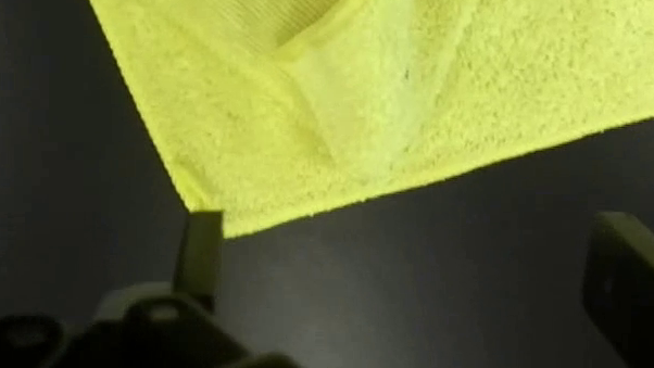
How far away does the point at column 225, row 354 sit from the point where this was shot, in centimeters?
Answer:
~10.6 centimeters.
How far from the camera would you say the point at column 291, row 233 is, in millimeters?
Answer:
~272 millimeters.
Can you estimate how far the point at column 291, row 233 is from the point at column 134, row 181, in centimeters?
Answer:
~5.9 centimeters.
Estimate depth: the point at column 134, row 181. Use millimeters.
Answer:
~277 millimeters.
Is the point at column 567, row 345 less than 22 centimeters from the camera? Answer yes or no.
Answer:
No.
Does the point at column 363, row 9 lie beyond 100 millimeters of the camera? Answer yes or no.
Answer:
Yes.
